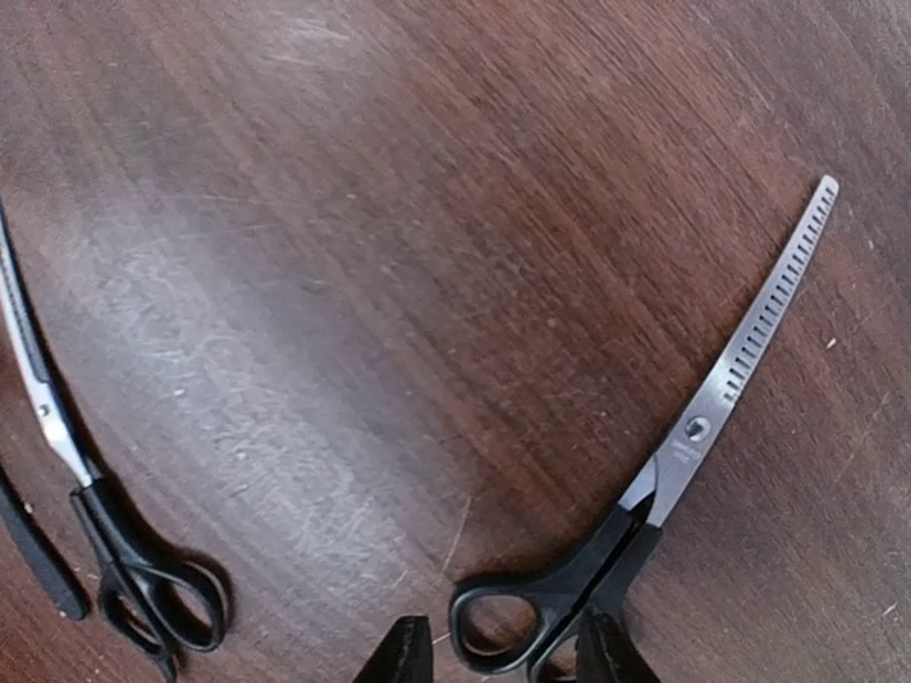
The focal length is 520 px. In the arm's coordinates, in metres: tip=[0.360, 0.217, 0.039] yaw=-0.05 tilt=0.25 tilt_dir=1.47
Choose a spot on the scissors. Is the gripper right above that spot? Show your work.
Scissors: pixel (590, 580)
Where the gripper would land: (501, 564)
Error right in the image: about 0.021 m
Error up in the image: about -0.002 m
Image right, in the arm's axes = (cos(yaw), sin(yaw)) = (cos(-0.05), sin(-0.05)) = (0.999, -0.050)
Image up, in the arm's axes = (-sin(yaw), cos(yaw)) = (0.050, 0.999)
Move = error right * image right + error up * image up = 0.021 * (0.999, -0.050) + (-0.002) * (0.050, 0.999) = (0.021, -0.003) m
New position = tip + move = (0.360, 0.217) + (0.021, -0.003) = (0.381, 0.214) m
Length of the move = sqrt(0.021^2 + (-0.003)^2) = 0.021 m
Lined up (within 0.02 m)? 0.021 >= 0.02, so no
